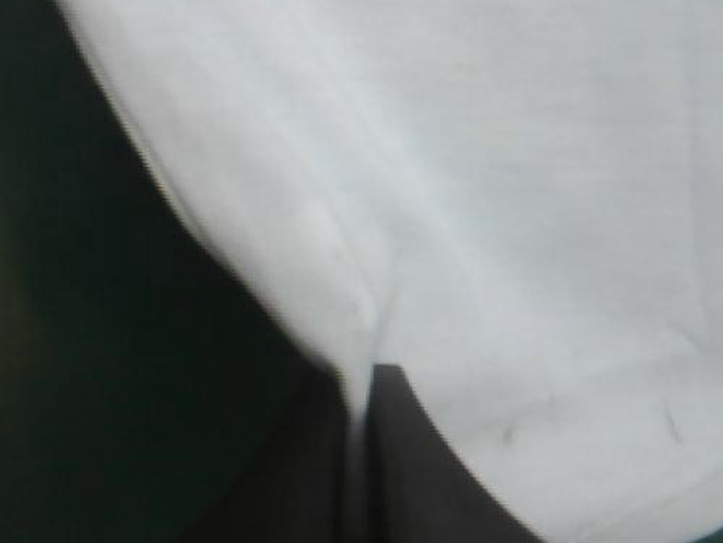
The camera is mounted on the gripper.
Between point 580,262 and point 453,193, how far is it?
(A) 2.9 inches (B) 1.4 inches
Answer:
(B)
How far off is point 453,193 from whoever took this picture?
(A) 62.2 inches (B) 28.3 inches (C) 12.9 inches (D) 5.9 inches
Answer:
(D)
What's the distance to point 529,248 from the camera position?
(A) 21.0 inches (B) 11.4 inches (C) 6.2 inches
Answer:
(C)
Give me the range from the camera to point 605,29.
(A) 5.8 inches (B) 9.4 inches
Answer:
(A)
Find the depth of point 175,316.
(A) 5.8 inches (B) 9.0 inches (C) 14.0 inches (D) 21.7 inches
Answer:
(A)
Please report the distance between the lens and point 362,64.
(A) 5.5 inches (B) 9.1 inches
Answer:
(A)
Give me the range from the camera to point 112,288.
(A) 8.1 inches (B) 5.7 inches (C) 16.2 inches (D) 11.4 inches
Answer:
(B)
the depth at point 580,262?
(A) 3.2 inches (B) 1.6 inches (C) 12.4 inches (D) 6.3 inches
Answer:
(D)
